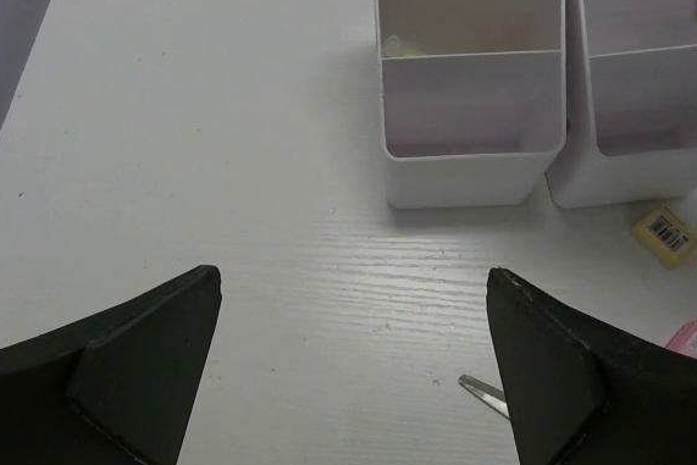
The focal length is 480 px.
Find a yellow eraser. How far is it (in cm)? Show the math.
Pixel: (671, 241)
Endpoints: (646, 215), (687, 256)
Span in the image = sqrt((687 - 646)**2 + (256 - 215)**2) = 58 px
Real span ~ 3.3 cm
Depth = focal length * real span / span in the image = 480 * 3.3 / 58 = 27.3 cm
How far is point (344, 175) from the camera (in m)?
0.326
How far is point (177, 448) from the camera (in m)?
0.118
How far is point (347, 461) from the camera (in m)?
0.265
